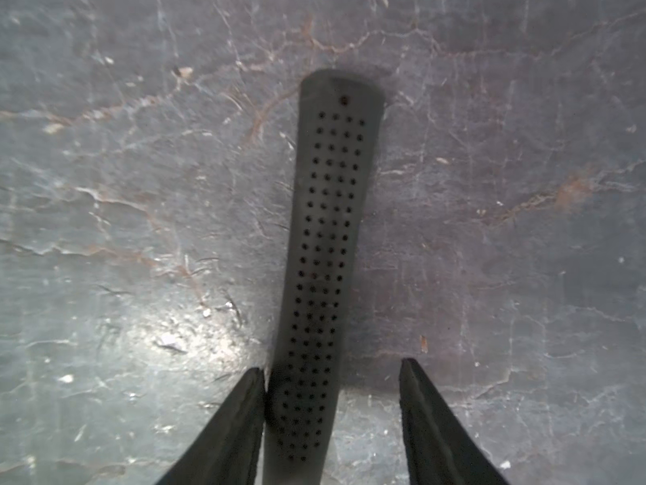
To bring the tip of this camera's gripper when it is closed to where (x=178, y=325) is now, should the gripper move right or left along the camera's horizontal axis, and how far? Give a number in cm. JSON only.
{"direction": "left", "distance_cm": 6.2}

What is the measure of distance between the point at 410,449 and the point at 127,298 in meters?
0.108

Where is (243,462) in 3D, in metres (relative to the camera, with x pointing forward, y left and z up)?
(0.065, 0.019, -0.048)

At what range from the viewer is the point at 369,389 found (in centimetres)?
11.2

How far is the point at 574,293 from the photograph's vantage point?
0.362 ft

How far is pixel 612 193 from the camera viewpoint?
10.5 cm

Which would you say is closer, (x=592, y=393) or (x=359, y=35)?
(x=359, y=35)

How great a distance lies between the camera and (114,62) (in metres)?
0.092

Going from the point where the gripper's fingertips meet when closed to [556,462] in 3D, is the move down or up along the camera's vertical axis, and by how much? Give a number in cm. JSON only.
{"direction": "down", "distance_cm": 4.3}

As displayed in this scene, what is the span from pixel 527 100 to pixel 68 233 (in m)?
0.175

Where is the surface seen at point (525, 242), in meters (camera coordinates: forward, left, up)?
(0.107, -0.081, 0.000)

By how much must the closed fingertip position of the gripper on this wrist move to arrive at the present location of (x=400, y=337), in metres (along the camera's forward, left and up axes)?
(0.014, -0.024, 0.013)

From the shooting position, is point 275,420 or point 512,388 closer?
point 275,420

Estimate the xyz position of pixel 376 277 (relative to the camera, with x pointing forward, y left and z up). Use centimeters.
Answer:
(10.6, -2.1, -1.3)

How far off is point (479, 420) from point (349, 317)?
72mm

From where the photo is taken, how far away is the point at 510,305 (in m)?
0.110

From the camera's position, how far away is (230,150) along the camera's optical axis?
0.319 feet

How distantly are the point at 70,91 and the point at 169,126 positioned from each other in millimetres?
34

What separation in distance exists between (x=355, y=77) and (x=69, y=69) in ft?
0.320

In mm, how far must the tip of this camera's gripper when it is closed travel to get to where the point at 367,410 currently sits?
26

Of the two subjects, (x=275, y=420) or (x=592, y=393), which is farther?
(x=592, y=393)

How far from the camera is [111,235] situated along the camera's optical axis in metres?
0.099

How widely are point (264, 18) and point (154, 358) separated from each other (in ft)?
0.402

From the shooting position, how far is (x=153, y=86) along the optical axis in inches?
3.68

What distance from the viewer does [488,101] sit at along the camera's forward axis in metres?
0.099
